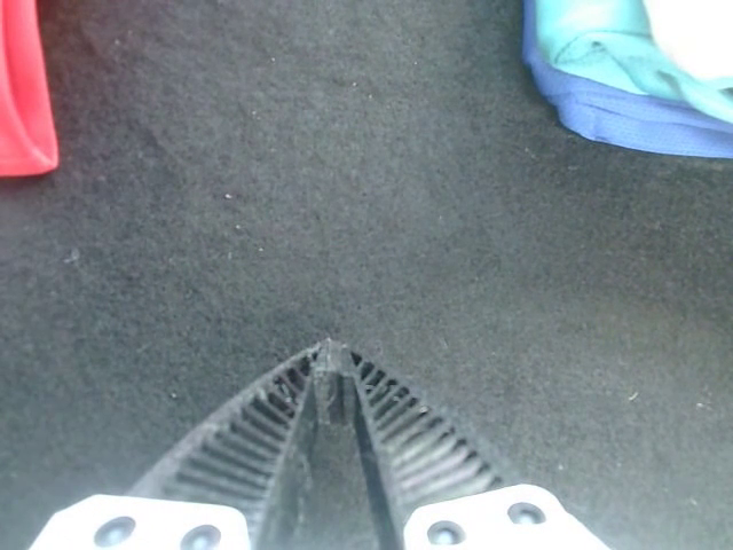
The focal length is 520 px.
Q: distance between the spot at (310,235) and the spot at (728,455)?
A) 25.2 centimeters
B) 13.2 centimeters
B) 13.2 centimeters
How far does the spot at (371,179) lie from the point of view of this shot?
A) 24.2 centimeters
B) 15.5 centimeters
B) 15.5 centimeters
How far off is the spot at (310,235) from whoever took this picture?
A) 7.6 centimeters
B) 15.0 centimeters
B) 15.0 centimeters
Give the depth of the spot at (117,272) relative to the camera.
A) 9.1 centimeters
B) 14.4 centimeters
B) 14.4 centimeters
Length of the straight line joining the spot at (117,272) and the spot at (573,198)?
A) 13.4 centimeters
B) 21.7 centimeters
A) 13.4 centimeters
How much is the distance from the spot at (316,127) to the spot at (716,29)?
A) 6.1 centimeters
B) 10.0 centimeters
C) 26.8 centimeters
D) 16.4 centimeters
B) 10.0 centimeters
